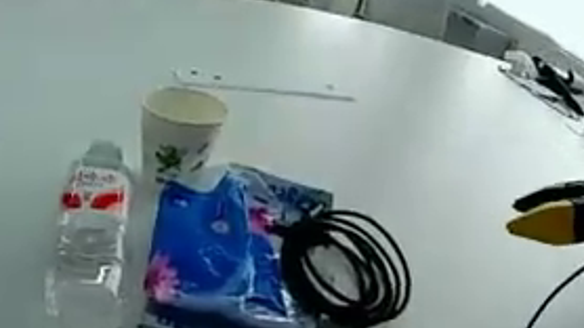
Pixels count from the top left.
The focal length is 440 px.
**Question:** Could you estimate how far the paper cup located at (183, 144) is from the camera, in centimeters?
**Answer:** In this image, the depth of the paper cup located at (183, 144) is roughly 35.3 centimeters.

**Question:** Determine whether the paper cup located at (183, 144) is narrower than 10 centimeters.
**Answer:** Yes.

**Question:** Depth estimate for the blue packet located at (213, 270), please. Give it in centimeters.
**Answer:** The blue packet located at (213, 270) has a depth from the camera of 28.7 centimeters.

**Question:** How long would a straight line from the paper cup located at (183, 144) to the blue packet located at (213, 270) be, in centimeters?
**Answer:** The 3D distance between the paper cup located at (183, 144) and the blue packet located at (213, 270) comes to 11.4 centimeters.

